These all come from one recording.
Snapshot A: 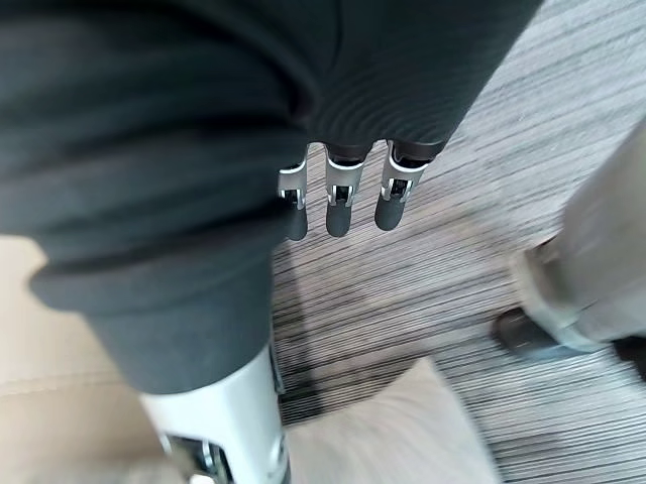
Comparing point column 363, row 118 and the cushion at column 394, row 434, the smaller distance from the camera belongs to point column 363, row 118.
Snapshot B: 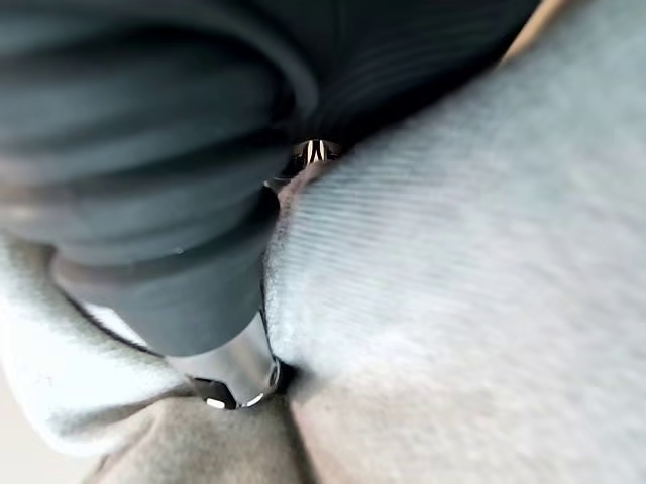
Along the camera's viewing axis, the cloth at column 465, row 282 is 2.2 inches out.
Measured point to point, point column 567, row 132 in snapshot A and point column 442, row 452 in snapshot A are 17.7 inches apart.
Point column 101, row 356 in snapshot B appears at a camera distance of 2.9 inches.
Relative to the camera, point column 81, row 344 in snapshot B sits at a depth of 2.8 inches.
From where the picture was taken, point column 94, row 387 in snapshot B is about 3.2 inches away.
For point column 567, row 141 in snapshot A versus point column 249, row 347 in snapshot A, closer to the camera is point column 249, row 347 in snapshot A.
